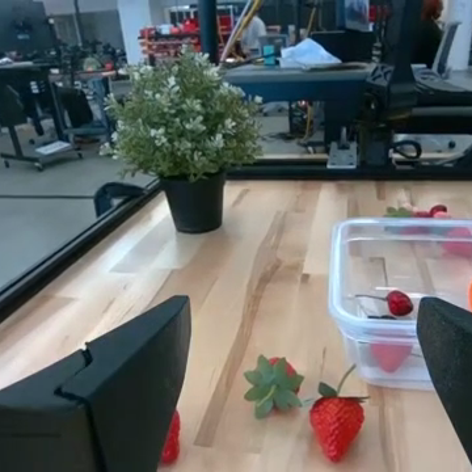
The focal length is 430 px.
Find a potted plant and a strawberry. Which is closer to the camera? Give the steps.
Potted plant: at (189, 130), depth ~ 46.4 cm
Strawberry: at (273, 379), depth ~ 28.5 cm
Depths: 28.5 < 46.4
Closer: strawberry
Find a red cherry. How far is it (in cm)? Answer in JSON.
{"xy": [399, 300], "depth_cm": 35.9}
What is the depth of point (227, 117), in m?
0.474
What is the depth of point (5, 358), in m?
0.353
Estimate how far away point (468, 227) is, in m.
0.377
